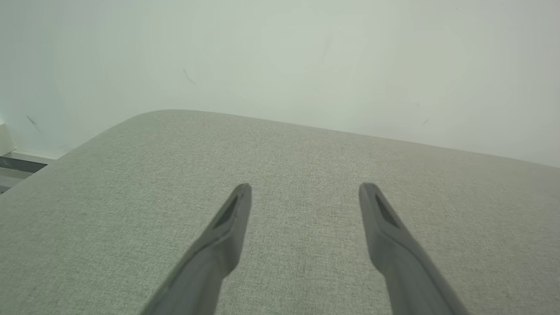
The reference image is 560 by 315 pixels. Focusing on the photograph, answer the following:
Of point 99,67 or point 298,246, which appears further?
point 99,67

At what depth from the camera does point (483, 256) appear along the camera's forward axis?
233mm

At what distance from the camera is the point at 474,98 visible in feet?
1.985

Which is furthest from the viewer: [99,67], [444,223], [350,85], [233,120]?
[99,67]

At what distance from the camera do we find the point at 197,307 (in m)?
0.064

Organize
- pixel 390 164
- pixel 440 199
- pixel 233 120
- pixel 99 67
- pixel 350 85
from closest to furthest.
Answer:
pixel 440 199
pixel 390 164
pixel 233 120
pixel 350 85
pixel 99 67

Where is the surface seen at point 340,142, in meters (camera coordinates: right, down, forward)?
(0.098, -0.024, 0.435)

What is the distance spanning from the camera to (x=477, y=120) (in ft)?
2.047

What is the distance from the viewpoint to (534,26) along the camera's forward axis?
0.528 m

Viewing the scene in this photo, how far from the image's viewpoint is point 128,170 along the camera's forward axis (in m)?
0.330

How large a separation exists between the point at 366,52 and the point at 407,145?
0.263 m

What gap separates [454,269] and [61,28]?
2.980ft

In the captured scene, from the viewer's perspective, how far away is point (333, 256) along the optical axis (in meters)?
0.226

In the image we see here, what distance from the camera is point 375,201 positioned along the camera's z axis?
93mm

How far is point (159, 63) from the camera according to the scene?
0.687m

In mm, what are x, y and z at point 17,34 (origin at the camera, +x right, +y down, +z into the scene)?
(-642, -301, 706)

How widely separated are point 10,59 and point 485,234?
1.084m

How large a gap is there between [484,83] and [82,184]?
76.7 cm

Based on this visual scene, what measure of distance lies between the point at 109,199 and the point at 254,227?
0.155m

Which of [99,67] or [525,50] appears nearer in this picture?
[525,50]

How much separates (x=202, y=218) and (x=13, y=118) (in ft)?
3.006

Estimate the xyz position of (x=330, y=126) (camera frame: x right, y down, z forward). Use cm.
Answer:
(13.0, -7.7, 68.7)

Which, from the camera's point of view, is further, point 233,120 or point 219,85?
point 219,85
